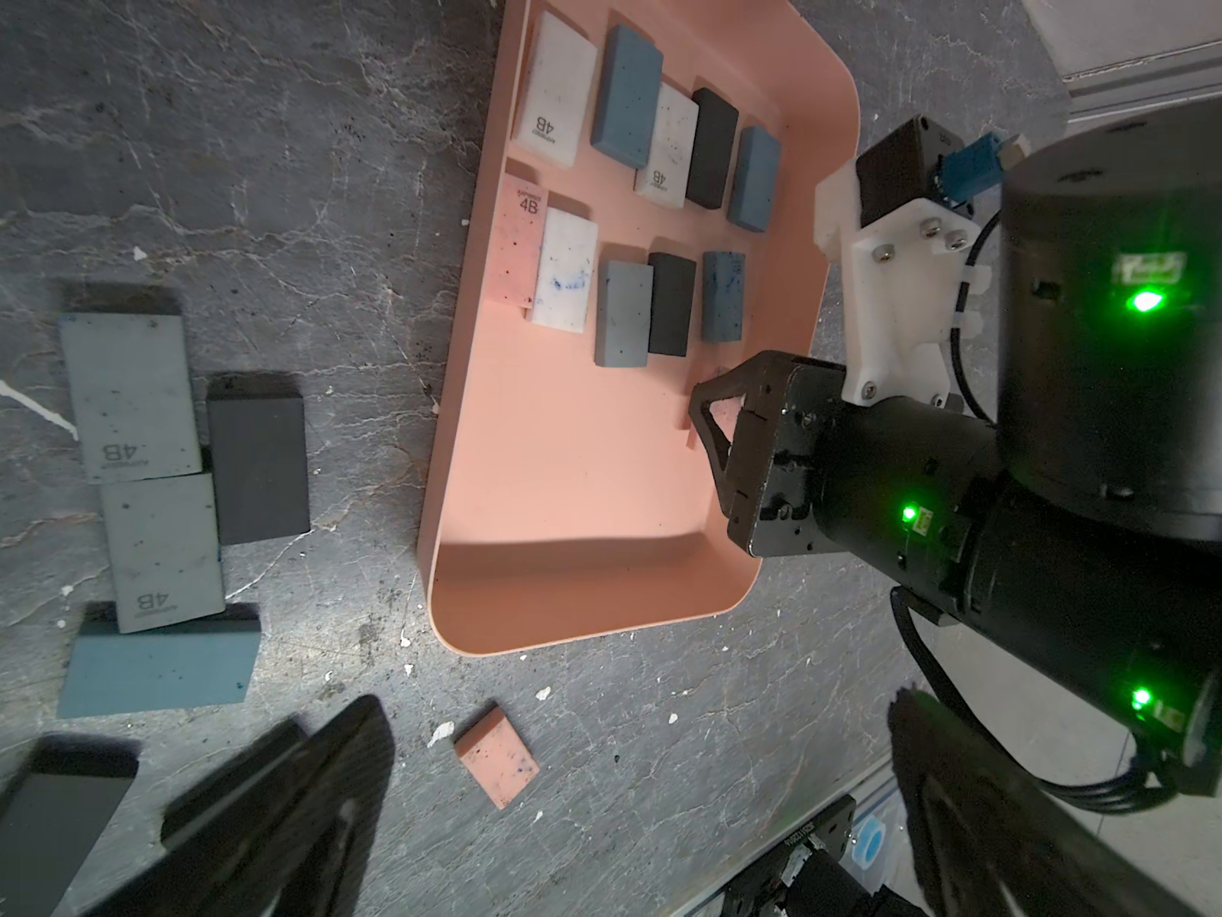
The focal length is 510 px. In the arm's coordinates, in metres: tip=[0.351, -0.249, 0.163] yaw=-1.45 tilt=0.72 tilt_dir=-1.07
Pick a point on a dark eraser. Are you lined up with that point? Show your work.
Dark eraser: pixel (718, 112)
Going straight down, the gripper lands at: (433, 529)
Gap right in the image ≈ 0.146 m
Gap up in the image ≈ 0.159 m
Image right, in the arm's axes = (cos(yaw), sin(yaw)) = (cos(-1.45), sin(-1.45)) = (0.121, -0.993)
Image up, in the arm's axes = (-sin(yaw), cos(yaw)) = (0.993, 0.121)
Move = gap right × image right + gap up × image up = 0.146 × (0.121, -0.993) + 0.159 × (0.993, 0.121) = (0.176, -0.126) m
Target = tip + move = (0.351, -0.249) + (0.176, -0.126) = (0.527, -0.375) m
Length of the move = √(0.176² + (-0.126)²) = 0.216 m
Lined up (within 0.02 m)? 0.216 ≥ 0.02, so no
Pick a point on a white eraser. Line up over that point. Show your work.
White eraser: pixel (570, 237)
Going straight down, the gripper lands at: (433, 529)
Gap right in the image ≈ 0.066 m
Gap up in the image ≈ 0.100 m
Image right, in the arm's axes = (cos(yaw), sin(yaw)) = (cos(-1.45), sin(-1.45)) = (0.121, -0.993)
Image up, in the arm's axes = (-sin(yaw), cos(yaw)) = (0.993, 0.121)
Move = gap right × image right + gap up × image up = 0.066 × (0.121, -0.993) + 0.100 × (0.993, 0.121) = (0.107, -0.053) m
Target = tip + move = (0.351, -0.249) + (0.107, -0.053) = (0.458, -0.302) m
Length of the move = √(0.107² + (-0.053)²) = 0.119 m
Lined up already (within 0.02 m)? 0.119 ≥ 0.02, so no
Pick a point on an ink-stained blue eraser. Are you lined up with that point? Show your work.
Ink-stained blue eraser: pixel (632, 59)
Going straight down, the gripper lands at: (433, 529)
Gap right in the image ≈ 0.095 m
Gap up in the image ≈ 0.167 m
Image right, in the arm's axes = (cos(yaw), sin(yaw)) = (cos(-1.45), sin(-1.45)) = (0.121, -0.993)
Image up, in the arm's axes = (-sin(yaw), cos(yaw)) = (0.993, 0.121)
Move = gap right × image right + gap up × image up = 0.095 × (0.121, -0.993) + 0.167 × (0.993, 0.121) = (0.177, -0.074) m
Target = tip + move = (0.351, -0.249) + (0.177, -0.074) = (0.528, -0.323) m
Length of the move = √(0.177² + (-0.074)²) = 0.192 m
Lined up (within 0.02 m)? 0.192 ≥ 0.02, so no
